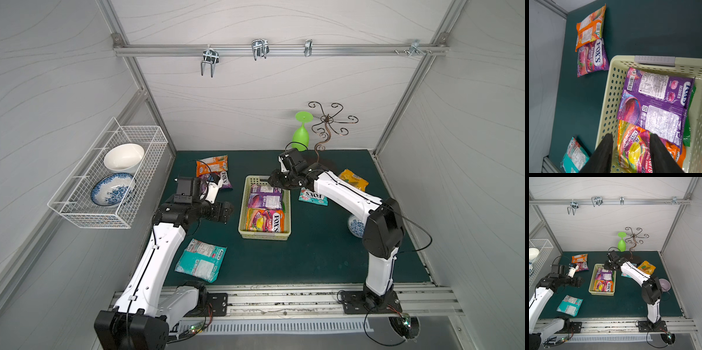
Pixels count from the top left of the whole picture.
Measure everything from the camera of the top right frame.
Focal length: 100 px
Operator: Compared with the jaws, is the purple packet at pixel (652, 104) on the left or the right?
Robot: Right.
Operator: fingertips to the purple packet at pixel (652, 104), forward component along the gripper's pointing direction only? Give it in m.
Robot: About 0.109 metres.
